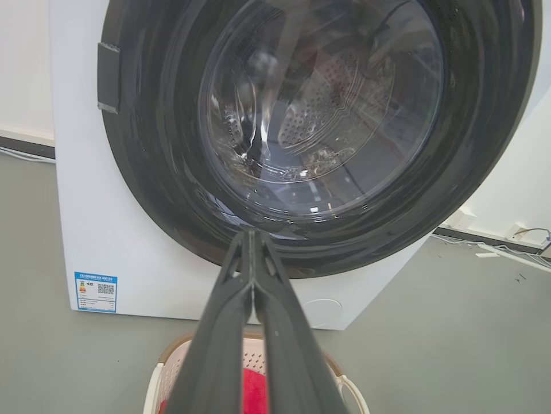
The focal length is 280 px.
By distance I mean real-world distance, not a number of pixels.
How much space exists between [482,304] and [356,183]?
711 mm

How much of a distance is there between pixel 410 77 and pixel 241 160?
235 mm

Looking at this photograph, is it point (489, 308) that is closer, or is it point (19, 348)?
point (19, 348)

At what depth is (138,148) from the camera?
0.293 meters

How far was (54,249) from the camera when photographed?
580 millimetres

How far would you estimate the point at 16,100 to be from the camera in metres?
0.758

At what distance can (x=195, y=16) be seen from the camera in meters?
0.245

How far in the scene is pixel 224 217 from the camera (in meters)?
0.384

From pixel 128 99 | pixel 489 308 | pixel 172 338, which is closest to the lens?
pixel 128 99

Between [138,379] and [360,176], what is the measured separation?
19.41 inches

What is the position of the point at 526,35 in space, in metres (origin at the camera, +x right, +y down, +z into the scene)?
(0.260, -0.177, 0.284)

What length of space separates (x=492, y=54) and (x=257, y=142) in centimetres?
28.3

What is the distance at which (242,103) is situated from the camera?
33.2 cm

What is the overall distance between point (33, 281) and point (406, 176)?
710mm

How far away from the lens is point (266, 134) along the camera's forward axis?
368 millimetres

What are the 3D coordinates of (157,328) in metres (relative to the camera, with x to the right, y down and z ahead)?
(-0.232, 0.237, 0.526)

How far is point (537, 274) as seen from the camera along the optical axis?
1.094m

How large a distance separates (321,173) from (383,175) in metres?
0.090

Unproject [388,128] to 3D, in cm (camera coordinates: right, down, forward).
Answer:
(15.4, -10.8, 38.8)

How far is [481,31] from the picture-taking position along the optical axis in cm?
29.2

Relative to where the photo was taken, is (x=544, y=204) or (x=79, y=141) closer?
(x=79, y=141)

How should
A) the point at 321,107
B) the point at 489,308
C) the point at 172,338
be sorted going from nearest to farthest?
the point at 321,107, the point at 172,338, the point at 489,308

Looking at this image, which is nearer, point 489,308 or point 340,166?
point 340,166
